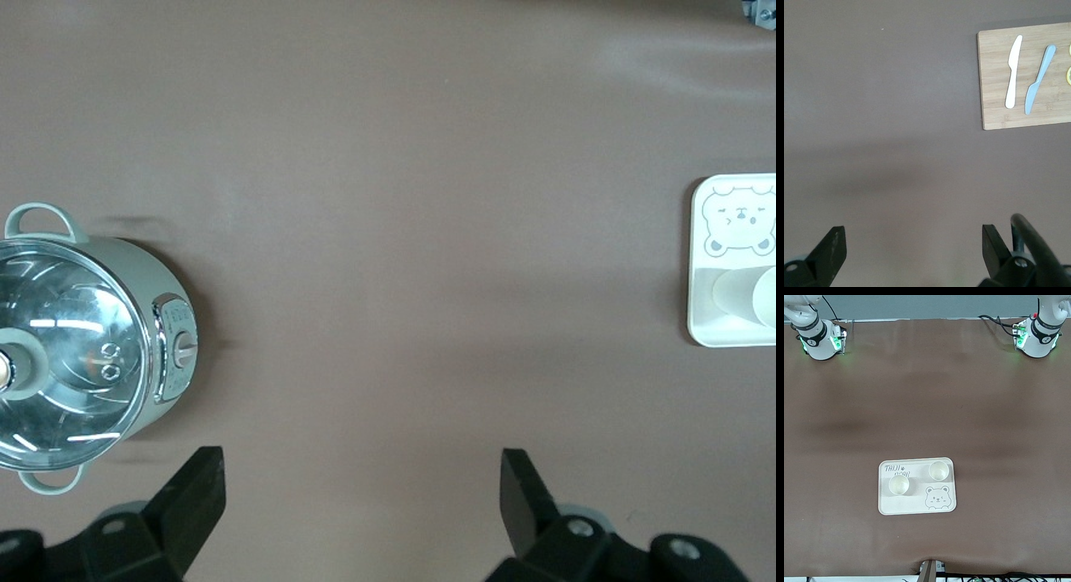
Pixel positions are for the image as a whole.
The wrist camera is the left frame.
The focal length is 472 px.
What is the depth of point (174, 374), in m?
0.515
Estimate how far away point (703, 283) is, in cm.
60.7
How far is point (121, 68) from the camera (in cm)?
57.5
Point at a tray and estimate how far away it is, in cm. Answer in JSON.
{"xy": [728, 333], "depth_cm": 60.9}
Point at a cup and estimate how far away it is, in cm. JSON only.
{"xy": [733, 297], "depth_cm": 57.3}
